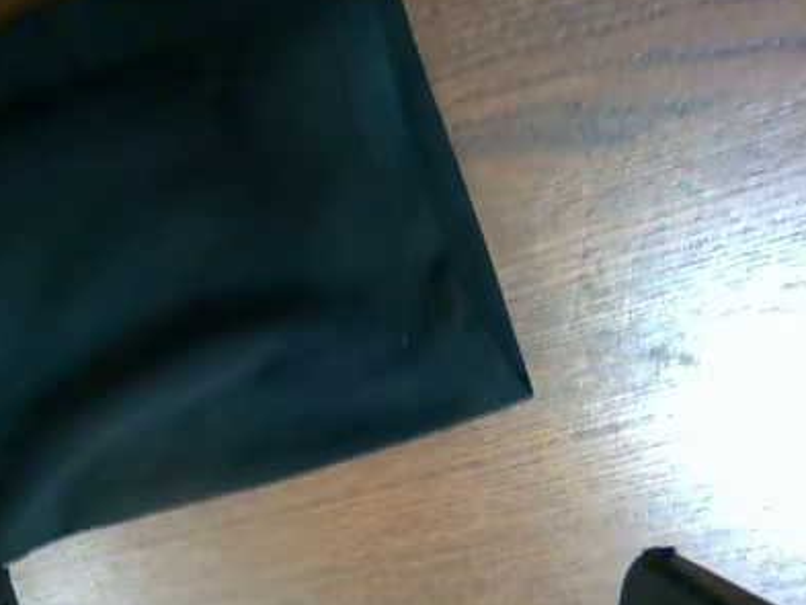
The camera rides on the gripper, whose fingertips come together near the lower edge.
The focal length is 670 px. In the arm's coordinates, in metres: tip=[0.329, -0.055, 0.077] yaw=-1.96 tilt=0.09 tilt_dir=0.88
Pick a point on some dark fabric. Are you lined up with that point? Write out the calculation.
Dark fabric: pixel (95, 288)
Spot straight below the gripper: (344, 349)
Error right in the picture ≈ -0.063 m
Error up in the picture ≈ 0.015 m
Picture right, in the arm's axes = (cos(yaw), sin(yaw)) = (cos(-1.96), sin(-1.96)) = (-0.379, -0.925)
Picture up, in the arm's axes = (-sin(yaw), cos(yaw)) = (0.925, -0.379)
Move = error right * picture right + error up * picture up = -0.063 * (-0.379, -0.925) + 0.015 * (0.925, -0.379) = (0.038, 0.053) m
New position = tip + move = (0.329, -0.055) + (0.038, 0.053) = (0.367, -0.002) m
Distance to move = sqrt(0.038^2 + 0.053^2) = 0.065 m
Lined up (within 0.02 m)? 0.065 >= 0.02, so no
